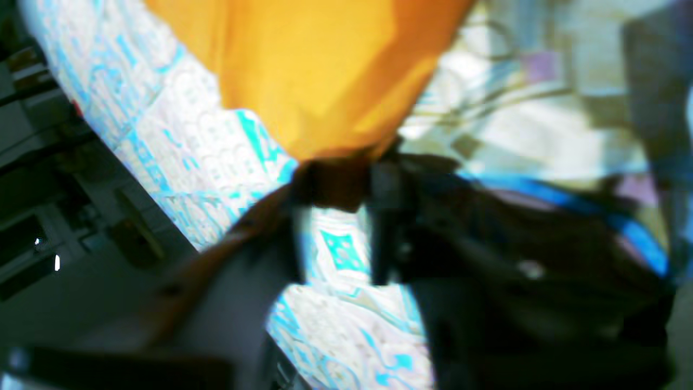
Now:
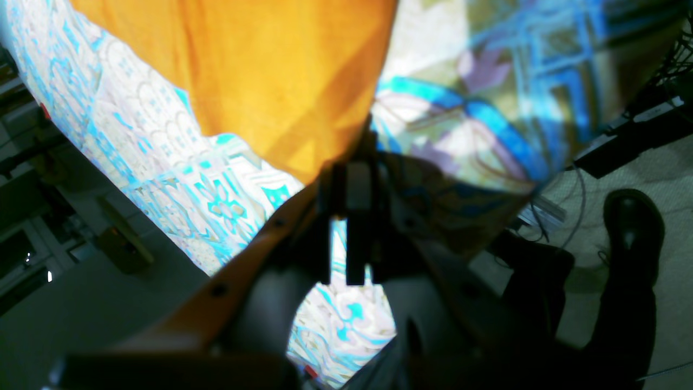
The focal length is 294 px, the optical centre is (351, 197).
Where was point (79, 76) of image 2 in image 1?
[131, 89]
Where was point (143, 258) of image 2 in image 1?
[153, 253]
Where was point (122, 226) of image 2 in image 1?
[136, 220]
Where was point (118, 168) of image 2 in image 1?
[152, 175]
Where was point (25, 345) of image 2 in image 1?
[31, 330]
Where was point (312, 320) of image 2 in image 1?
[344, 354]
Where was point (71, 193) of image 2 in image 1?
[88, 182]
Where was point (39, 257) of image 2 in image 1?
[50, 243]
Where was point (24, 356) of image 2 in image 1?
[28, 341]
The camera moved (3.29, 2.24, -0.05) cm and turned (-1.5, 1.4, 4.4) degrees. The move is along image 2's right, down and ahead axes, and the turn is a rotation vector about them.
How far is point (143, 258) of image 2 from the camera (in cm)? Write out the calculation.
Match in image 1: (153, 253)
Lens distortion: small
Corrected for the turn = (153, 253) rotated by (1.5, -1.4, -4.4) degrees = (148, 261)
Disparity in x = 148 - 143 = 5 px, too small to triangulate
Estimated depth ≈ 183.7 cm
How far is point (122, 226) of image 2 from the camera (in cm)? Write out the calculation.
Match in image 1: (136, 220)
Lens distortion: small
Corrected for the turn = (136, 220) rotated by (1.5, -1.4, -4.4) degrees = (127, 230)
Disparity in x = 127 - 122 = 5 px, too small to triangulate
Estimated depth ≈ 180.2 cm
